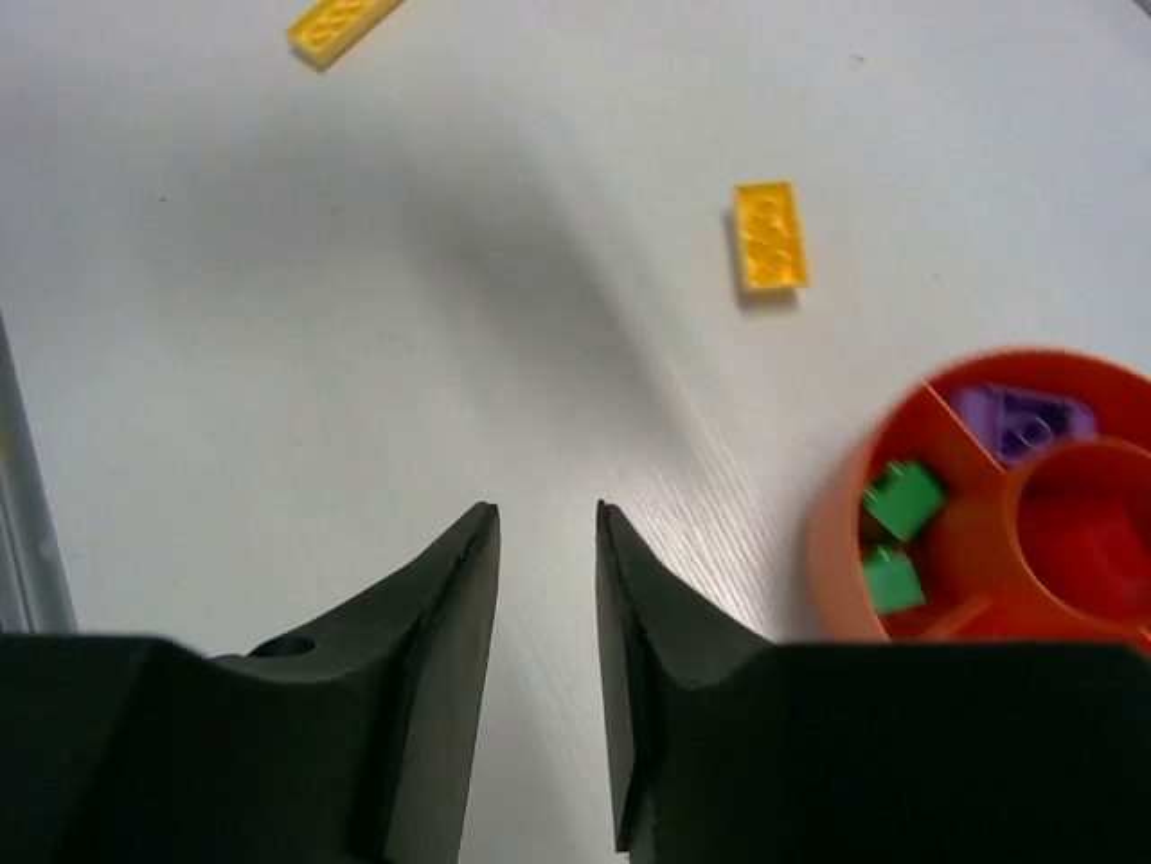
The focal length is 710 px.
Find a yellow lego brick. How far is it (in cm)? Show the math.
Position in the image: (774, 260)
Endpoints: (739, 240), (800, 233)
Apparent span = √((800 − 739)² + (240 − 233)²) = 61 px
True span ≈ 3.2 cm
Depth = focal length × true span ÷ apparent span = 710 × 3.2 ÷ 61 = 37.2 cm
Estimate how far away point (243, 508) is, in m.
0.364
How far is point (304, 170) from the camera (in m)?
0.425
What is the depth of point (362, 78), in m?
0.444
